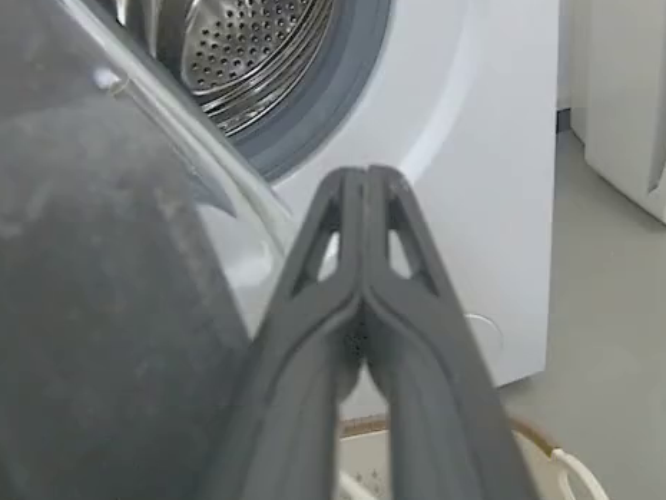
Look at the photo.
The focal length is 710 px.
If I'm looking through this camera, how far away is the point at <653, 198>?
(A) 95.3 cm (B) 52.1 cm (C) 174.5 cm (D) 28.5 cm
A
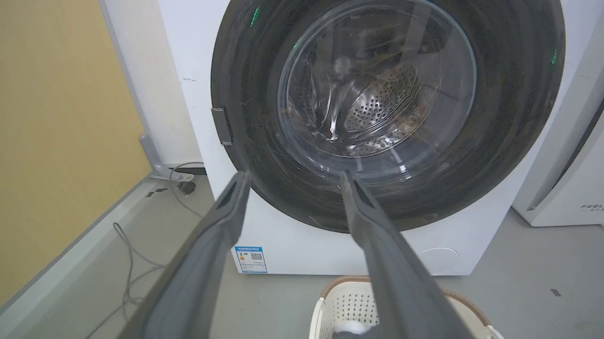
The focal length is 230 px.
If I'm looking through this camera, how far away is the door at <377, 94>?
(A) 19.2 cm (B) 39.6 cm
B
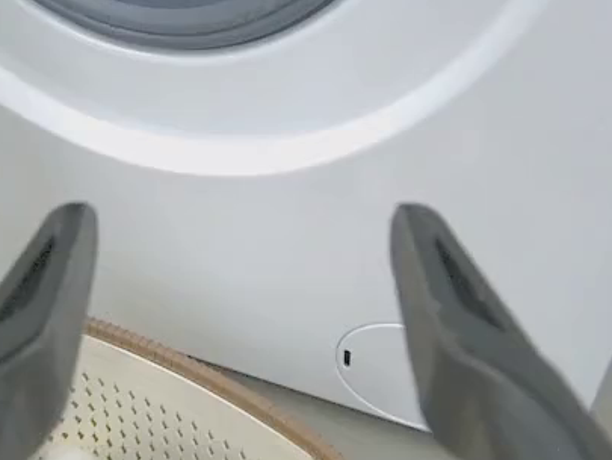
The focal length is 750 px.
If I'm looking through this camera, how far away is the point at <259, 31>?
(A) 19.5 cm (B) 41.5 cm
B
